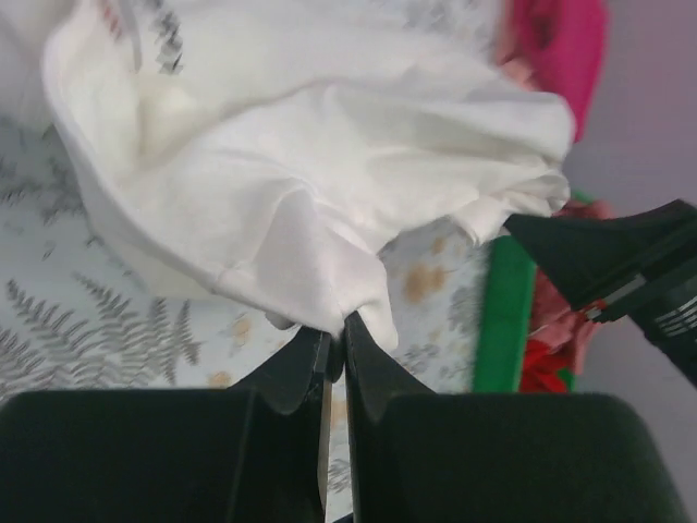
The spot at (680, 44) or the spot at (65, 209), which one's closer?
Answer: Pretty sure it's the spot at (65, 209).
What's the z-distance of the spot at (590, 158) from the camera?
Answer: Somewhere near 28.2 inches.
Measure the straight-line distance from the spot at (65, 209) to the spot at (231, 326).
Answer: Looks like 5.1 inches.
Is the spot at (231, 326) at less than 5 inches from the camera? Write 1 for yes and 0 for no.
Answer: 0
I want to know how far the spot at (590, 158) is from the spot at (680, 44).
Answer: About 7.6 inches apart.
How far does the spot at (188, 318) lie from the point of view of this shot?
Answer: I'd estimate 11.2 inches.
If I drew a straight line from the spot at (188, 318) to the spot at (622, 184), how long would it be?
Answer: It's about 27.8 inches.
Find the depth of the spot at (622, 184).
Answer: It's about 26.9 inches away.
